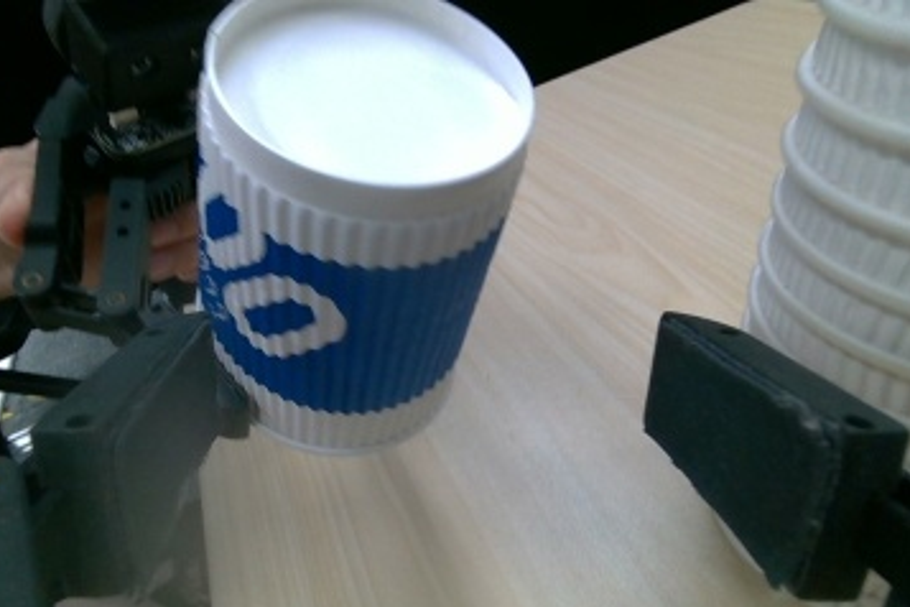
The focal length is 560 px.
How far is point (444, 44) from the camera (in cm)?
11.2
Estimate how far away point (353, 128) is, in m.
0.097
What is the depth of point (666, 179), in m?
0.350
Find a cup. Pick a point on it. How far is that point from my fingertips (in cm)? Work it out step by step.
Where the fingertips would meet: pixel (425, 337), depth ~ 11.2 cm
Cup: pixel (353, 256), depth ~ 9.7 cm
Forward = object depth - fingertip depth = 9.7 - 11.2 = -1.5 cm
Right of the fingertips ~ -1.4 cm
Down from the fingertips ~ -1.5 cm
Total distance = sqrt(forward**2 + right**2 + down**2) = sqrt((-1.5)**2 + (-1.4)**2 + (-1.5)**2) = 2.5 cm
